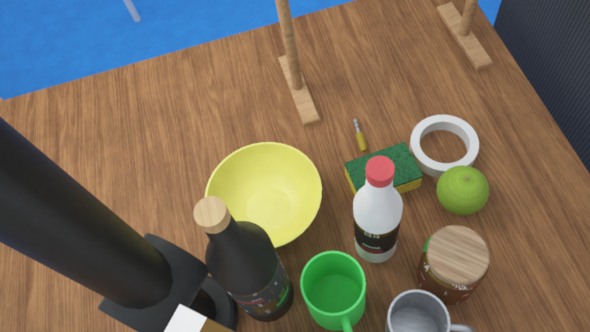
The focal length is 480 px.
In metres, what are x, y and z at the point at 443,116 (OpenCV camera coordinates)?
(0.238, -0.080, 0.770)

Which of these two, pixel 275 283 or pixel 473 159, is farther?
pixel 473 159

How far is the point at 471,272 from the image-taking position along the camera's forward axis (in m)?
0.566

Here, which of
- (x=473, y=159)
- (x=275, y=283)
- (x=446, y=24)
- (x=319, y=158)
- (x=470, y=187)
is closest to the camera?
(x=275, y=283)

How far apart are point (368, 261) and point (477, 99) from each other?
338 millimetres

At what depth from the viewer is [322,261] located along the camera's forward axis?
0.628 m

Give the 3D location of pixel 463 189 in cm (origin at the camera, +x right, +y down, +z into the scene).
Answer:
(23.2, 3.2, 66.2)

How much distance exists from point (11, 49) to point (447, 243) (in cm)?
210.3

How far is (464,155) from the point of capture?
29.86 inches

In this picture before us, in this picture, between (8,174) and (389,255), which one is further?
(389,255)

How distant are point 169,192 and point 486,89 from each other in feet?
1.836

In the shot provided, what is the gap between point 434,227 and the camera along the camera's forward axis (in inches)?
27.85

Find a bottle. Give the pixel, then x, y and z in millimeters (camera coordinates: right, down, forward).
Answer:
[244, 262], at (-52, 98, 491)

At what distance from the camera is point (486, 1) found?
1.841m

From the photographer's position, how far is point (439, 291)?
0.607 m

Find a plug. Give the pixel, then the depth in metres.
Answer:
(360, 137), 0.783 metres

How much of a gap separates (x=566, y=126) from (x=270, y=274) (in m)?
0.750

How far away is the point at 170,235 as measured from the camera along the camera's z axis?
754mm

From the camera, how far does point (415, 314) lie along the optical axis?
2.127 ft
